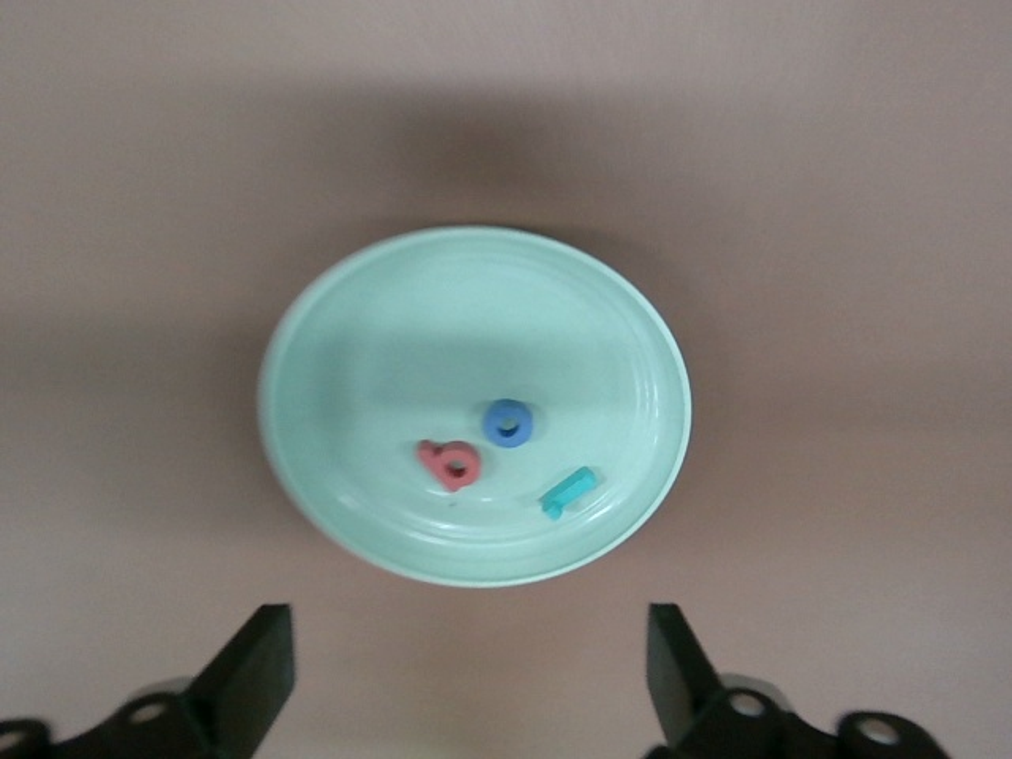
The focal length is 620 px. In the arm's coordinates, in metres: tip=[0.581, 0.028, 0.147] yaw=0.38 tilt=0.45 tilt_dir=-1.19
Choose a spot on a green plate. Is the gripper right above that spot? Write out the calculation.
Green plate: pixel (411, 317)
Spot straight below the gripper: (486, 356)
Gap right in the image ≈ -0.034 m
Gap up in the image ≈ 0.021 m
Image right, in the arm's axes = (cos(yaw), sin(yaw)) = (cos(0.38), sin(0.38)) = (0.929, 0.371)
Image up, in the arm's axes = (-sin(yaw), cos(yaw)) = (-0.371, 0.929)
Move = gap right × image right + gap up × image up = -0.034 × (0.929, 0.371) + 0.021 × (-0.371, 0.929) = (-0.039, 0.007) m
Goal = tip + move = (0.581, 0.028) + (-0.039, 0.007) = (0.542, 0.035) m
Distance to move = √((-0.039)² + 0.007²) = 0.040 m
Lined up (within 0.02 m)? 0.040 ≥ 0.02, so no
